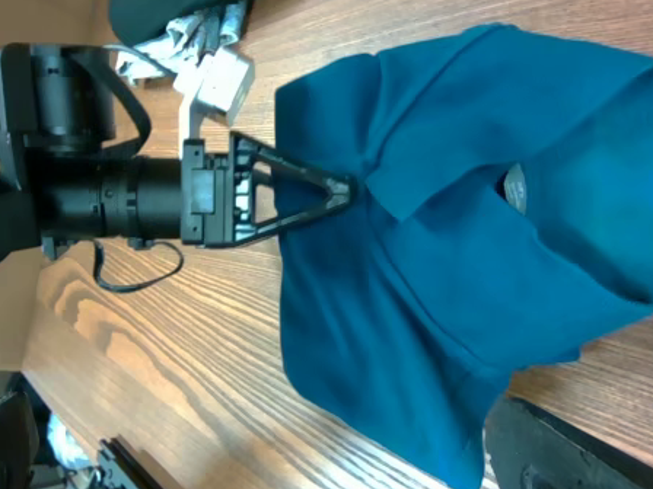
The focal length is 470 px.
| the blue fabric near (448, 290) left/right of gripper | Right |
| gripper approach offset of the blue fabric | 17.0 centimetres |
